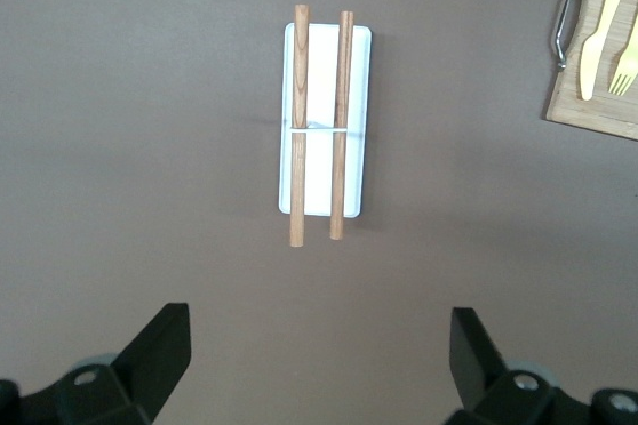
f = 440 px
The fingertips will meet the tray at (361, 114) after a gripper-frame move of 1.0 inches to the right, 3.5 inches up and 15.7 inches forward.
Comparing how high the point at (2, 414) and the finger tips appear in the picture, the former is lower.
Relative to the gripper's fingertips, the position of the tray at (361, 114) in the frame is higher.
